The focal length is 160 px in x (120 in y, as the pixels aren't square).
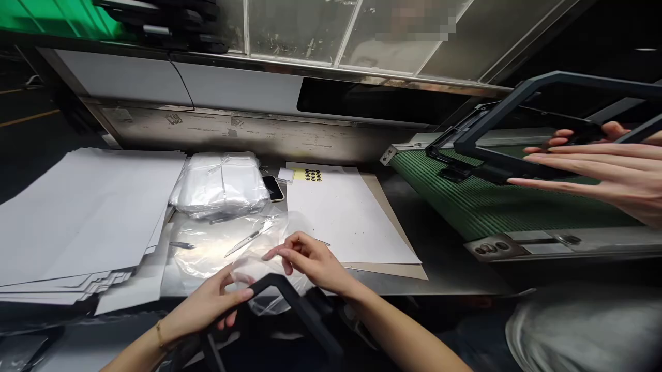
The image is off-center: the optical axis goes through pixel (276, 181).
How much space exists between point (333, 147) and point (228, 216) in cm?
50.0

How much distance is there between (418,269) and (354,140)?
544mm

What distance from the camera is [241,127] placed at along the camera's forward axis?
56.1 cm

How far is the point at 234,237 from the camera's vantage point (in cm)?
40.8

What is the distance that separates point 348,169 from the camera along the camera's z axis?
71.3 centimetres

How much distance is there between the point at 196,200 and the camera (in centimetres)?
43.1

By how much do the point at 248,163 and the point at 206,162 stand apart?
13.4cm

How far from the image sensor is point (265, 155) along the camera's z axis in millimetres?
659

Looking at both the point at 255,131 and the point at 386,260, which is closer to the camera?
the point at 386,260

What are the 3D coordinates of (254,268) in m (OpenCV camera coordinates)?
(-0.038, 0.197, 0.280)

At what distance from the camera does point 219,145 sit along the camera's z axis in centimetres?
63.0

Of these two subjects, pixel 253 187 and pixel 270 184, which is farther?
pixel 270 184

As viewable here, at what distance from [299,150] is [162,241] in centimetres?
57.2

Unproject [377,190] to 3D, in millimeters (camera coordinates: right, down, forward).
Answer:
(381, 42, 615)

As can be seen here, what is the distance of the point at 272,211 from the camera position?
1.561ft

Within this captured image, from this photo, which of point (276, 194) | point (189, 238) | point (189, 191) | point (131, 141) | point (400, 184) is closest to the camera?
point (189, 238)

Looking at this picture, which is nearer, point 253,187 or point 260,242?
point 260,242

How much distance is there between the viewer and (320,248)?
0.204 m

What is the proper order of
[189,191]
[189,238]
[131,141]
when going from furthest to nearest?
[131,141], [189,191], [189,238]

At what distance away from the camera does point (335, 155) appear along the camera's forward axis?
0.662 m

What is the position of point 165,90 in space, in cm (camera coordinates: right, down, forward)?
(-30.4, -33.7, 44.7)

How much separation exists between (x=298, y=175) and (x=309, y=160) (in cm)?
10.9

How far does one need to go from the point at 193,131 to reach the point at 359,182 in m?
0.667
